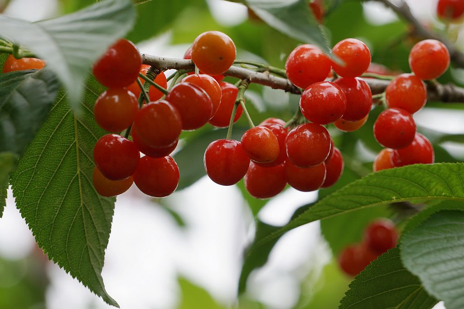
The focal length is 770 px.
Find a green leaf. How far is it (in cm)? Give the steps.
Pixel: (66, 191)
Edge pixels: (59, 93), (83, 284)
Apparent size = sqrt((83 - 59)^2 + (284 - 93)^2) = 193 px
Physical size ≈ 7.7 cm
Distance = focal length * physical size / apparent size = 770 * 7.7 / 193 = 30.7 cm
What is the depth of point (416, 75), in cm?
35.3
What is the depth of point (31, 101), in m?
0.254
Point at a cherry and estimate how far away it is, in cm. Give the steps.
Pixel: (118, 65)
Edge pixels: (101, 83), (135, 46)
Apparent size = sqrt((135 - 101)^2 + (83 - 46)^2) = 50 px
Physical size ≈ 1.7 cm
Distance = focal length * physical size / apparent size = 770 * 1.7 / 50 = 26.2 cm
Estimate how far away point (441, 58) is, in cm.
34.9
